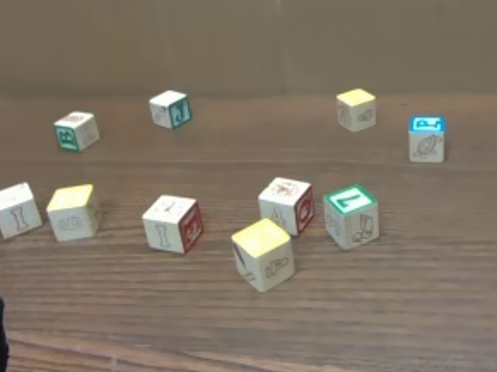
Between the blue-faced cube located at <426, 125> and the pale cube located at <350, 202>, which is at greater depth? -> The blue-faced cube
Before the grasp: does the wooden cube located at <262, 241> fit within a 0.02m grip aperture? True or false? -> False
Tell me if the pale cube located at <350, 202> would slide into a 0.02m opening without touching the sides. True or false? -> False
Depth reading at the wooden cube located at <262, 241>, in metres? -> 0.363m
